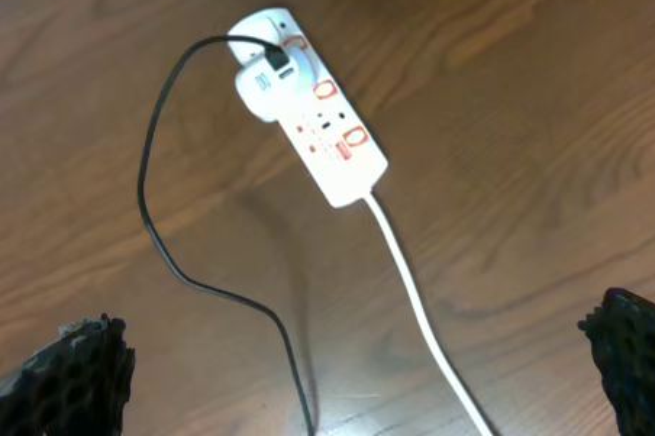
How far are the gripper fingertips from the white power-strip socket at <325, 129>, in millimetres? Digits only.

347

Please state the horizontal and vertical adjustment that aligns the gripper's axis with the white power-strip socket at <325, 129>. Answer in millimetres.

left: 18 / down: 72

